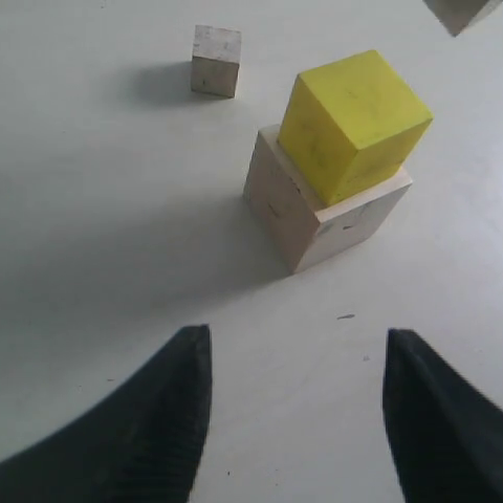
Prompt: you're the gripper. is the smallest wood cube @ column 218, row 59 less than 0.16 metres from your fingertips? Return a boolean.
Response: false

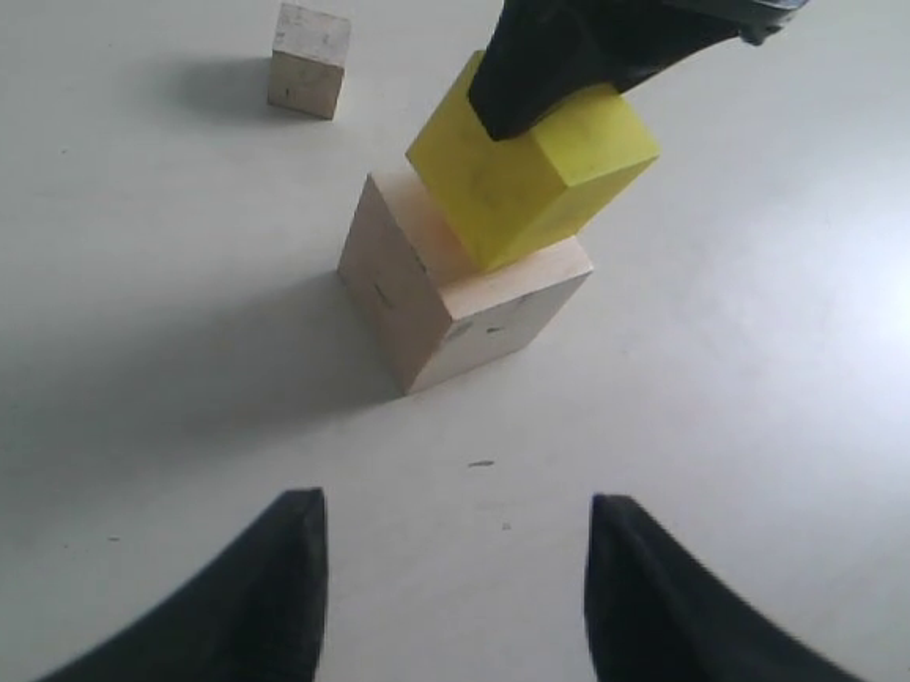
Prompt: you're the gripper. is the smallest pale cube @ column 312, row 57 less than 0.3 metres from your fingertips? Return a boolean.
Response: false

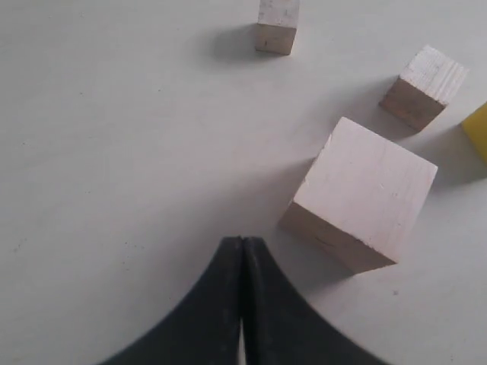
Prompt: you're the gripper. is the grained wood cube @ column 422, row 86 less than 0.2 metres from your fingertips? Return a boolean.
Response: false

